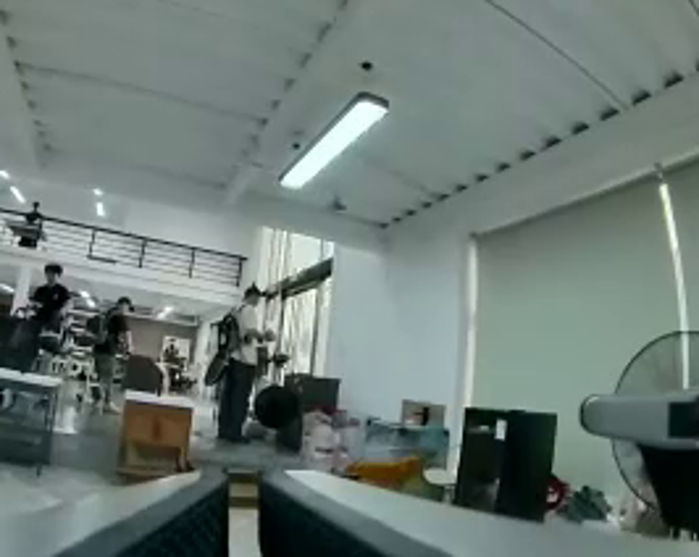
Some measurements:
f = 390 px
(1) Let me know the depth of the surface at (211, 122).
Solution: 8.9ft
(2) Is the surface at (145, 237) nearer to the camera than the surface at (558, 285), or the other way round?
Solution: The surface at (558, 285)
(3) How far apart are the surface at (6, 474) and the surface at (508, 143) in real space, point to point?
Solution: 15.1ft
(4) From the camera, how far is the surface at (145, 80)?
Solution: 7.2ft
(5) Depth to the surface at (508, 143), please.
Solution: 9.7ft
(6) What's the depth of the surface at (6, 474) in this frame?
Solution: 6.9ft
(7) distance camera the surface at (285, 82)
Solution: 7.6ft
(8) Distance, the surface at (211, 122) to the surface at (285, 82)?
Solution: 2.4ft
